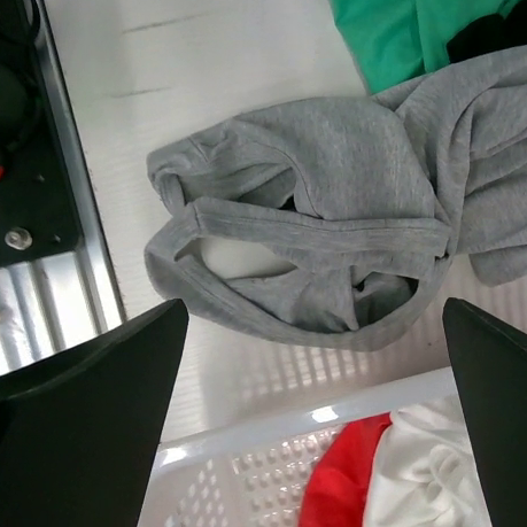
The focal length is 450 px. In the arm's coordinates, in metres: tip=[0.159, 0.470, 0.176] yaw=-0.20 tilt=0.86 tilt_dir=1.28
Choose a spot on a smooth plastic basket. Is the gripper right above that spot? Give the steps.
Smooth plastic basket: at (270, 472)
Spot straight below the gripper: (292, 279)
Gap right in the image ≈ -0.017 m
Gap up in the image ≈ -0.140 m
Image right, in the arm's axes = (cos(yaw), sin(yaw)) = (cos(-0.20), sin(-0.20)) = (0.980, -0.199)
Image up, in the arm's axes = (-sin(yaw), cos(yaw)) = (0.199, 0.980)
Move = gap right * image right + gap up * image up = -0.017 * (0.980, -0.199) + (-0.140) * (0.199, 0.980) = (-0.045, -0.134) m
New position = tip + move = (0.159, 0.470) + (-0.045, -0.134) = (0.114, 0.336) m
Distance to move = sqrt((-0.045)^2 + (-0.134)^2) = 0.141 m
Lined up (within 0.02 m)? 0.141 >= 0.02, so no
